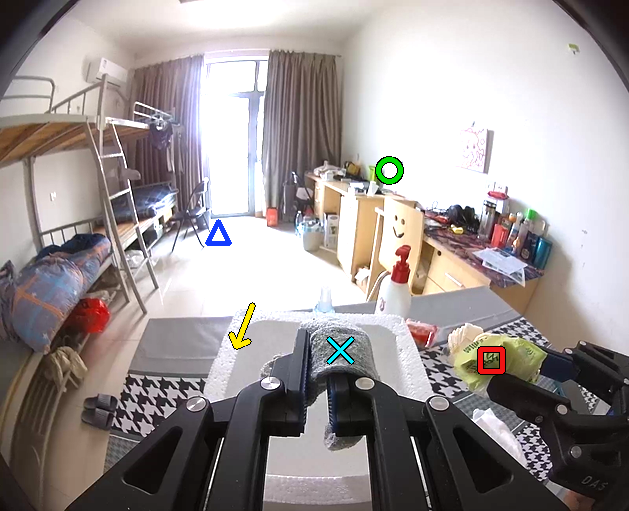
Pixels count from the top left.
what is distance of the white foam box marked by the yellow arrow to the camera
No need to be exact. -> around 19 cm
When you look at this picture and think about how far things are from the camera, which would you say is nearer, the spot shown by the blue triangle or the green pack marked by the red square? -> the green pack marked by the red square
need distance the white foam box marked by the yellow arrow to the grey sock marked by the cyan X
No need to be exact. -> around 13 cm
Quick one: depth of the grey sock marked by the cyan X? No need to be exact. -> around 9 cm
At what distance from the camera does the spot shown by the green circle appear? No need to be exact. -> around 222 cm
